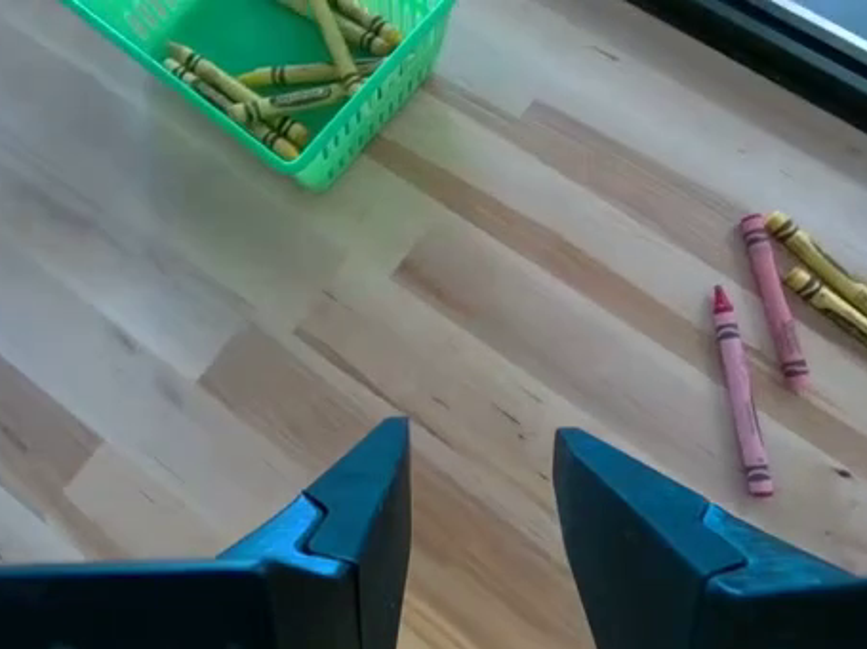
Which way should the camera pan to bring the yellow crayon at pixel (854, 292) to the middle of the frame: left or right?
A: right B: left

A

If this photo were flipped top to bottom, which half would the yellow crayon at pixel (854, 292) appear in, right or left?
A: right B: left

A

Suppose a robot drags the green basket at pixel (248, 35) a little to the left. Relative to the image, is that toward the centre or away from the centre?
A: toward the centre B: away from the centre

B

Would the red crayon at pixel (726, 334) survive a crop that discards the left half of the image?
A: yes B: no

A

